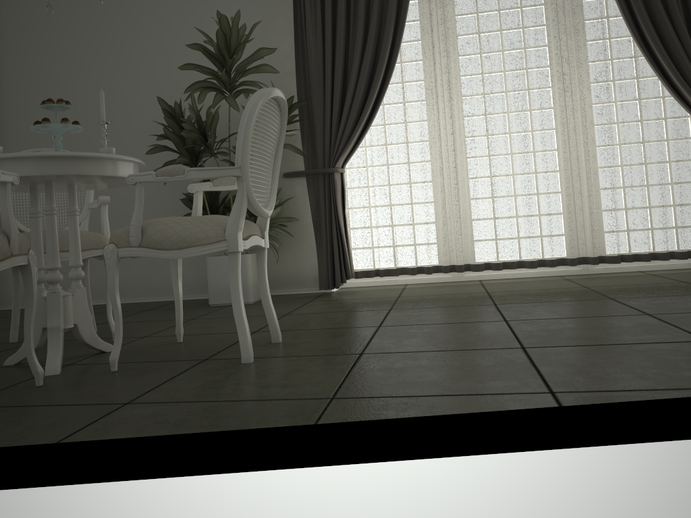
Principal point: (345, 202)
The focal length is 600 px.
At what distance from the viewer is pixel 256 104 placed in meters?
2.24

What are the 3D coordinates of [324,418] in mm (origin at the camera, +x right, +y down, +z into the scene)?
(-51, 534, 1474)

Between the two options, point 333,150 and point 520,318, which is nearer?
point 520,318

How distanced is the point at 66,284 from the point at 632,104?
4.77 m

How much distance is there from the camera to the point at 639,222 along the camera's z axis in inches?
170

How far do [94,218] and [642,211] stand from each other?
172 inches

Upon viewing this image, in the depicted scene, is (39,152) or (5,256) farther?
(39,152)

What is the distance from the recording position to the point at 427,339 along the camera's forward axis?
2.42 meters

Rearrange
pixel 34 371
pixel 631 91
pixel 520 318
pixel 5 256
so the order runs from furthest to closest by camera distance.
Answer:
1. pixel 631 91
2. pixel 520 318
3. pixel 34 371
4. pixel 5 256

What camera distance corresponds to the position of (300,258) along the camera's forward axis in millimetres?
4785

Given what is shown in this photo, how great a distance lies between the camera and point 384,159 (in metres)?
4.65

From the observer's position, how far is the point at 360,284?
494 cm

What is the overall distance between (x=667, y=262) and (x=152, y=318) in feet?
12.4

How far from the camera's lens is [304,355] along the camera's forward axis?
2.27 meters

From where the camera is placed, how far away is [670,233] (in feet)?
14.2

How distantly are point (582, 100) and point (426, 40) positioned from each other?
1.25 metres

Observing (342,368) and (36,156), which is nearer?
(342,368)

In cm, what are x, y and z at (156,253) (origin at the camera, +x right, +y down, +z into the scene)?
(-70, 19, 222)

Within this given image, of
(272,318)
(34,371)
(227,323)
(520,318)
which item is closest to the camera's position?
(34,371)

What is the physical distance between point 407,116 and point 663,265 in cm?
227

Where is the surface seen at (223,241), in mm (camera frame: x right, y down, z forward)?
(-458, 147, 2238)

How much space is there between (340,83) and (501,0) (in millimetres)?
1400

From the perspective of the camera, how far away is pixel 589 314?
2.75 metres
